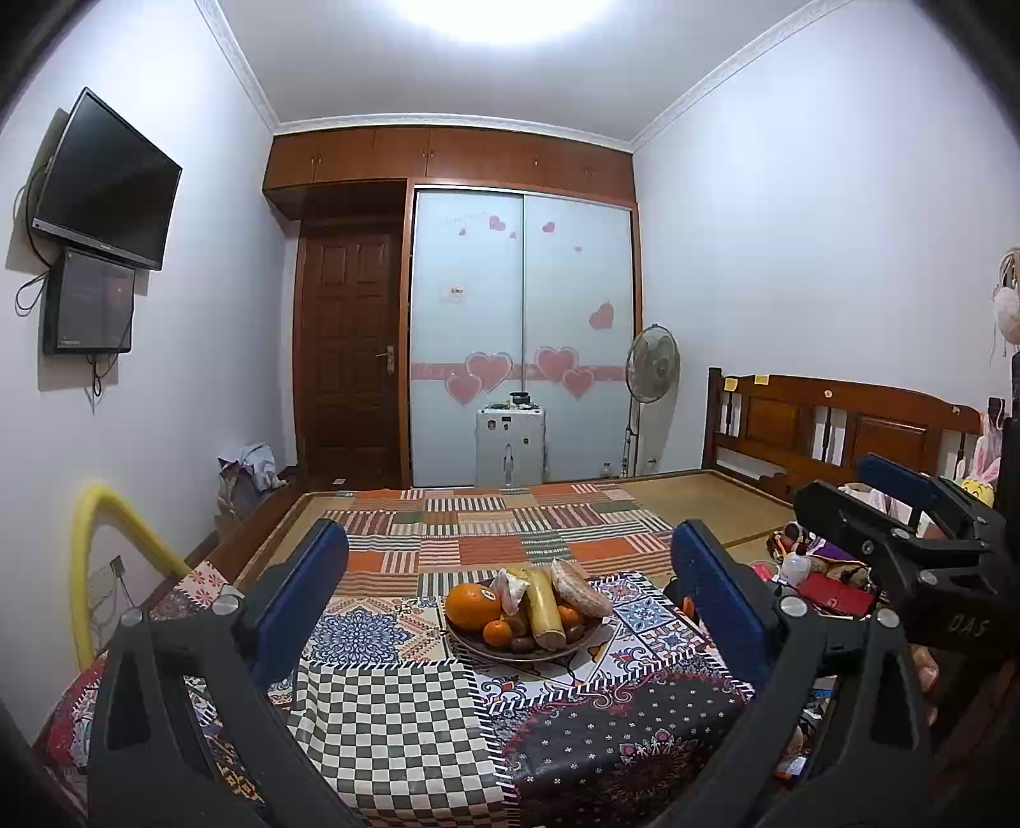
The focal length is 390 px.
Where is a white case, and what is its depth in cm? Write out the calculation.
Position in the image: (508, 435)
Edges: (476, 447), (544, 447)
Size in the image = 544 - 476 = 68 px
Real size ≈ 35.5 cm
Depth = focal length * real size / size in the image = 390 * 35.5 / 68 = 203.6 cm
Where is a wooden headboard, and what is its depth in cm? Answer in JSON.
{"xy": [770, 423], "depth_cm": 140.1}
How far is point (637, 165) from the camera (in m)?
2.326
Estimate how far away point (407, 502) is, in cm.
139.5
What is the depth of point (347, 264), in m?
2.669
